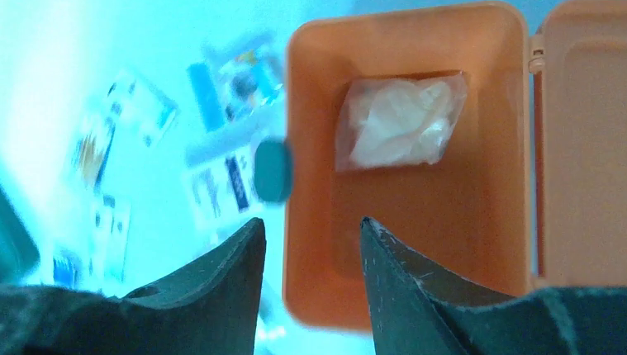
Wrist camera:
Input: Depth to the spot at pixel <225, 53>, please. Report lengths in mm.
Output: 409 millimetres
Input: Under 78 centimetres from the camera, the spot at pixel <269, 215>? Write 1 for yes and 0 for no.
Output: 1
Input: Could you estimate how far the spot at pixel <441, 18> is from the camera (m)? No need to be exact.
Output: 0.24 metres
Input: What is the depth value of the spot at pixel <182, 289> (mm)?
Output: 74 millimetres
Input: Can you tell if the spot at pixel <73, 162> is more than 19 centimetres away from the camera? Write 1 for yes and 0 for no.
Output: 1
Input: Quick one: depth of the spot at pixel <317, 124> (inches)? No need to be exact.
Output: 12 inches
